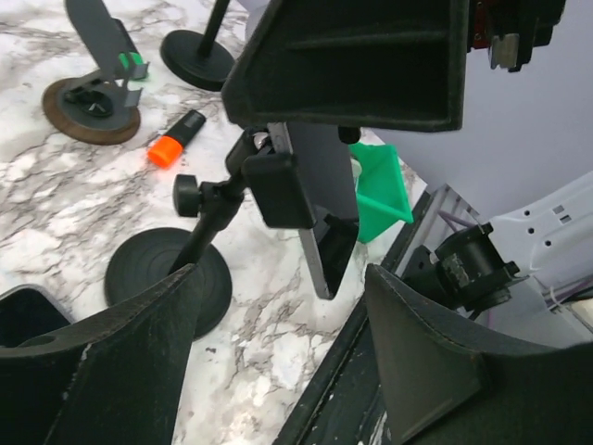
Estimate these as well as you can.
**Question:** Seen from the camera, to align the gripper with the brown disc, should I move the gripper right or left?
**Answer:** Left

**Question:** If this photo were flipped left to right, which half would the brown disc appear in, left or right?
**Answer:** Right

